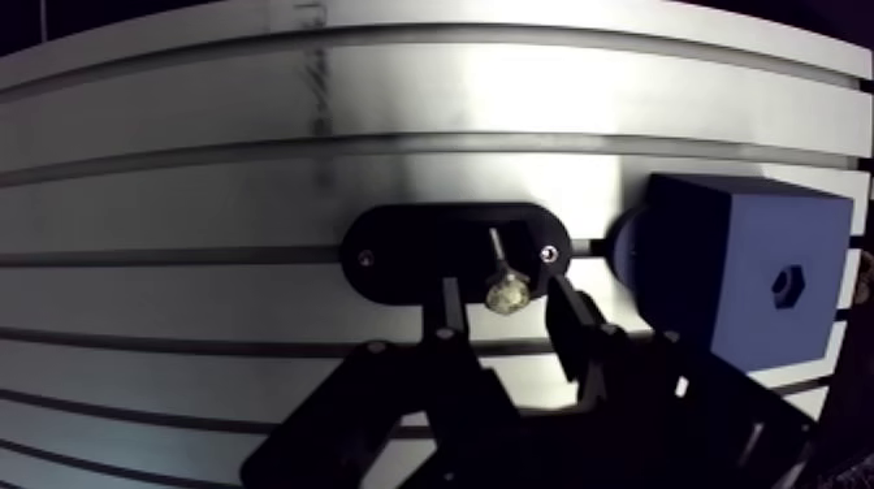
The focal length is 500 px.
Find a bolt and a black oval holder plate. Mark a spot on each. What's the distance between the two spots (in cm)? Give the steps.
Bolt: at (548, 254), depth ≈ 22.2 cm
Black oval holder plate: at (416, 243), depth ≈ 21.7 cm
Gap in the image plane ≈ 6.0 cm
Depth gap = 22.2 − 21.7 = 0.5 cm
Total distance = √(gap in the image plane² + depth gap²) = √(6.0² + 0.5²) = 6.0 cm
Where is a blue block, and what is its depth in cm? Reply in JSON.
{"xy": [741, 242], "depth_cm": 15.6}
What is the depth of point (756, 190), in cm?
16.4
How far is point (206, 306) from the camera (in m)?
0.24
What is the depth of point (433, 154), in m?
0.22
